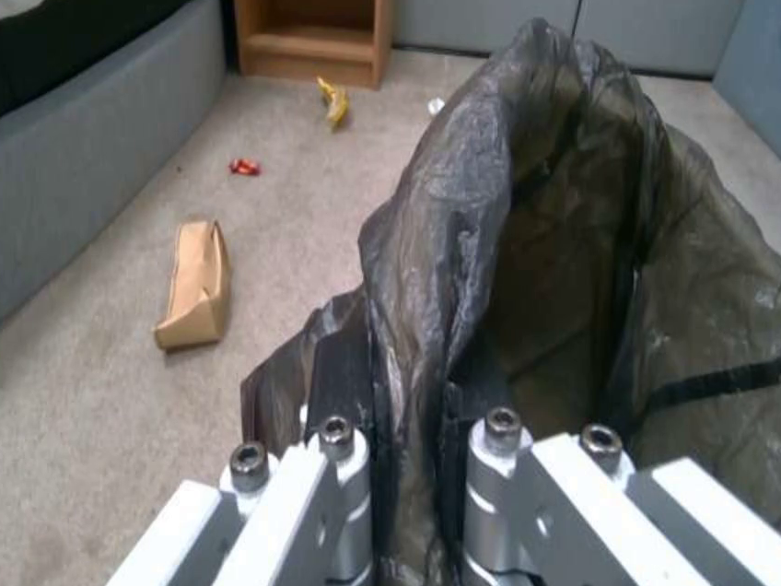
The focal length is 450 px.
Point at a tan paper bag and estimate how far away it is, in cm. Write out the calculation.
Position in the image: (201, 273)
Opposite edges: (185, 345), (216, 222)
Size in the image = sqrt((216 - 185)^2 + (345 - 222)^2) = 127 px
True size: about 17.7 cm
Depth = focal length * true size / size in the image = 450 * 17.7 / 127 = 62.7 cm
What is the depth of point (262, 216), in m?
0.851
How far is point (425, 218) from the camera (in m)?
0.127
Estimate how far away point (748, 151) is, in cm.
106.4
